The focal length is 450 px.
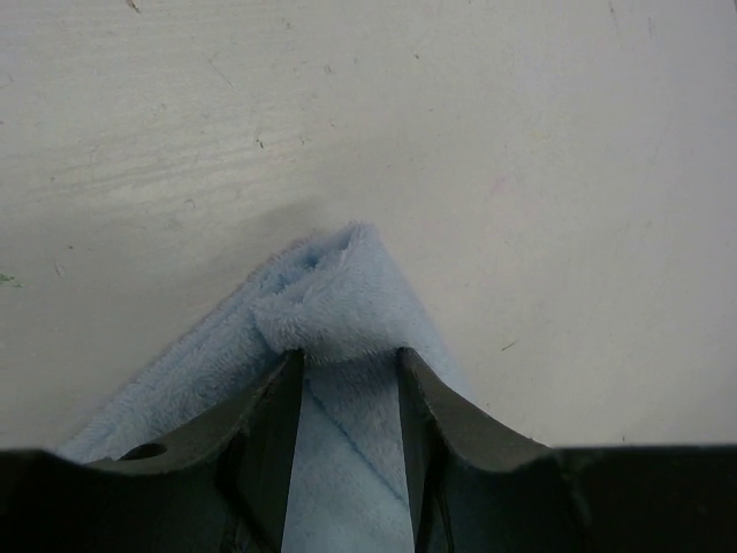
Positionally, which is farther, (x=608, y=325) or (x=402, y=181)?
(x=608, y=325)

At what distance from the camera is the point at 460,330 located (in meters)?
0.215

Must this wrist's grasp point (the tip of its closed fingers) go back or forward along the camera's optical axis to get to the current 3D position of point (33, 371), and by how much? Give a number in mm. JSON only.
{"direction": "back", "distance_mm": 20}

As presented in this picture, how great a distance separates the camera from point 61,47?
12.6cm

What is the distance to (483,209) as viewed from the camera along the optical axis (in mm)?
217

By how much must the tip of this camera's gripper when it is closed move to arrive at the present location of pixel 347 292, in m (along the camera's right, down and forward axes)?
(-0.003, -0.020, 0.021)

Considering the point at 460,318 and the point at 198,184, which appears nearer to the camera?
the point at 198,184

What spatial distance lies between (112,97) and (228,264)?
6.1 cm

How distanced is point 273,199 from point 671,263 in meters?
0.299

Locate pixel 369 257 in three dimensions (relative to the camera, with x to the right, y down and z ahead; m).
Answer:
(-0.003, -0.009, 0.177)

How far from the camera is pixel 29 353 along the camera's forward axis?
0.417ft

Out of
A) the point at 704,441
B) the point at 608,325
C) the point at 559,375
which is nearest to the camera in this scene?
the point at 559,375

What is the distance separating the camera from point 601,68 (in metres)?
0.260

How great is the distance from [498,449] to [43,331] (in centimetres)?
13.0

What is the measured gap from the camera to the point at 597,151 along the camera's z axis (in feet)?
0.864

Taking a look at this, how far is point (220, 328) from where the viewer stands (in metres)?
0.153

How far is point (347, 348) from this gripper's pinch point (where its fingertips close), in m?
0.024

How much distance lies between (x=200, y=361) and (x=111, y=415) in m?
0.030

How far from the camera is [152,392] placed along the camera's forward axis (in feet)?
0.473

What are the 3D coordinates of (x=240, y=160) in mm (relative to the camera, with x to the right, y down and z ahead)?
(-47, -41, 155)

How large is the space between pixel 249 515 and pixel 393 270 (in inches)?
4.78

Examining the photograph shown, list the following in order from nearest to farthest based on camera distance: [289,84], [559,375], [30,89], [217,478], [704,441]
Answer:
[217,478]
[30,89]
[289,84]
[559,375]
[704,441]

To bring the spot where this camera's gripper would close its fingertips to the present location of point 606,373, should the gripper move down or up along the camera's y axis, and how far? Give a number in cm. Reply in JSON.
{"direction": "down", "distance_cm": 3.6}

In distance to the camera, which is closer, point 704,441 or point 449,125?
point 449,125

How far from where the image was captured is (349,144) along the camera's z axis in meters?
0.177

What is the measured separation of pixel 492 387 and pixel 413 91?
148 mm

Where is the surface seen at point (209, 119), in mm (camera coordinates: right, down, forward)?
(-56, -53, 148)
